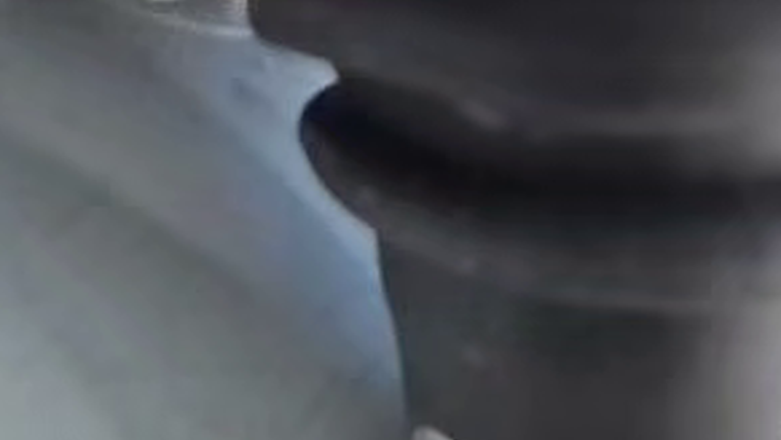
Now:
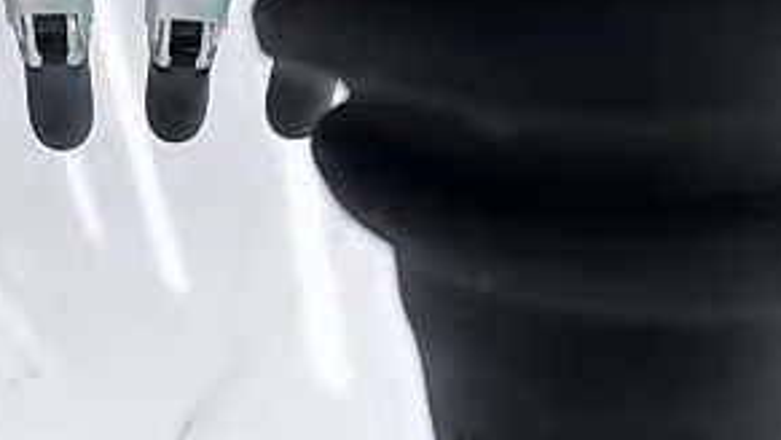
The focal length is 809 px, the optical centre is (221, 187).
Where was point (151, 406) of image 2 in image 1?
out of view
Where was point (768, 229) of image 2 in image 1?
on the gripper
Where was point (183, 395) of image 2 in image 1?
out of view
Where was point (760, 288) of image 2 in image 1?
on the gripper
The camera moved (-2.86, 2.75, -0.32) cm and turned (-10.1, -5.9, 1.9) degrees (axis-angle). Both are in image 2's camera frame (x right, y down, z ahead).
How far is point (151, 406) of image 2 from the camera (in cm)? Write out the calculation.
Same point in image 1: out of view, so can't triangulate
Depth: about 73.0 cm
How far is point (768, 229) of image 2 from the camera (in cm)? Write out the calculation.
Same point in image 1: it moves with the camera, so can't triangulate
Depth: about 5.5 cm
